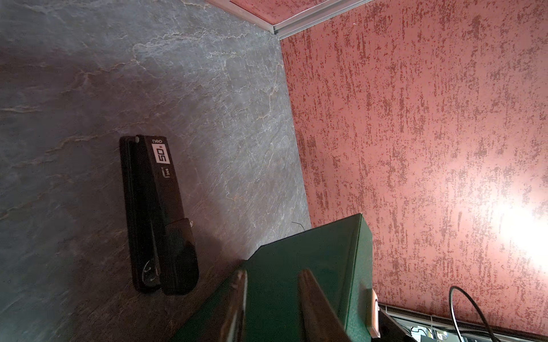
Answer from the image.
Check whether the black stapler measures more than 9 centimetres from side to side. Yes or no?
No

